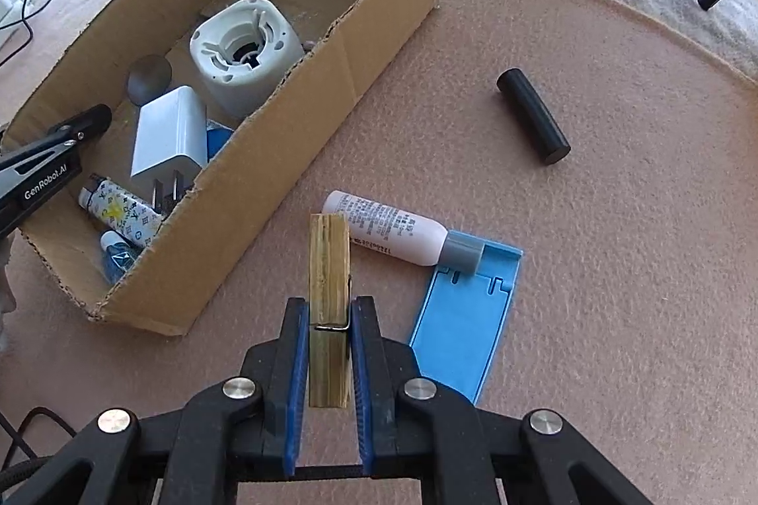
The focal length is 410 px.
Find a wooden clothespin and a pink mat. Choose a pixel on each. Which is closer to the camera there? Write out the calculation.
Wooden clothespin: at (329, 274), depth ≈ 11.8 cm
Pink mat: at (625, 307), depth ≈ 14.7 cm
Depths: 11.8 < 14.7
Closer: wooden clothespin
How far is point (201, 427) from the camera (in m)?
0.065
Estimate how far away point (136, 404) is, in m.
0.179
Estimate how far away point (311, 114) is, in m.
0.178
